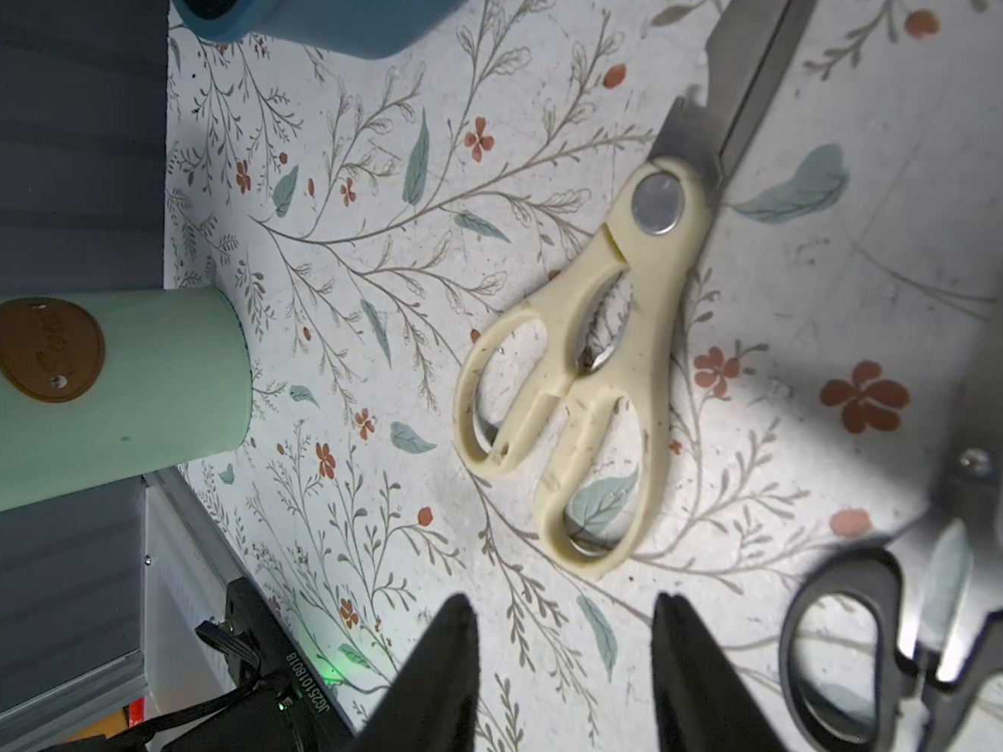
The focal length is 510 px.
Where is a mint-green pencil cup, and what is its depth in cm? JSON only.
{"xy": [32, 400], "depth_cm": 23.7}
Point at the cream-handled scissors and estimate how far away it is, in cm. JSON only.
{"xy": [645, 242], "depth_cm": 13.8}
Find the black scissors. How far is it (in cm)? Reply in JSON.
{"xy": [1001, 640], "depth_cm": 10.4}
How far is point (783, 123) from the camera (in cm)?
12.5
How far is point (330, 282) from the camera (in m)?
0.252
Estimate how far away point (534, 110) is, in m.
0.169
